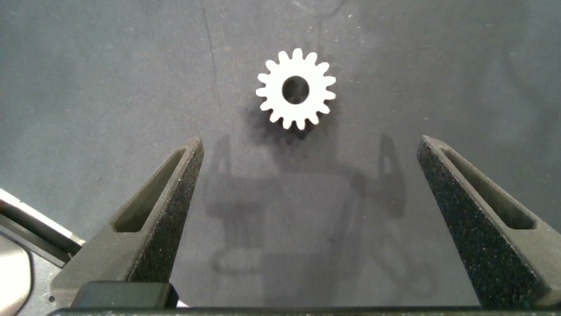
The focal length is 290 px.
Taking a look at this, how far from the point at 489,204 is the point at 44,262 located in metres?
0.367

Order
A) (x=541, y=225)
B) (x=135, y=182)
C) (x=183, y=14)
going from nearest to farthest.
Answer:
(x=541, y=225), (x=183, y=14), (x=135, y=182)

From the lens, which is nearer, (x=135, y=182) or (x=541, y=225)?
(x=541, y=225)

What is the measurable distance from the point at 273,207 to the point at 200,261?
0.217 ft

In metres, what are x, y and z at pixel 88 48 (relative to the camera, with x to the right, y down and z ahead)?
(-0.124, -0.069, 0.177)

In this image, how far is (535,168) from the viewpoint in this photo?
0.172 meters

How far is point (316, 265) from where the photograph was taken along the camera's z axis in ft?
0.637

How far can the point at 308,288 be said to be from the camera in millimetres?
198

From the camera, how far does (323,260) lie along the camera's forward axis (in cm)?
19.3

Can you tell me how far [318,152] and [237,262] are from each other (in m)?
0.094

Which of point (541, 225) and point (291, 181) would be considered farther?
point (291, 181)

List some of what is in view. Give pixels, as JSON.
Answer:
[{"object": "gear", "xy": [296, 89]}]

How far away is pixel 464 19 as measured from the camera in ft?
0.522

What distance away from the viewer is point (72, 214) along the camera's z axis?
199mm

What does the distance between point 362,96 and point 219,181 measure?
0.343 feet

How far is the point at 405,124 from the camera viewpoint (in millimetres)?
172

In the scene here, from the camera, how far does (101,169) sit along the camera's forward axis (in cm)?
19.2

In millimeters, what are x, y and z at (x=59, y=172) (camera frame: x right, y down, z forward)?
(-155, 10, 194)
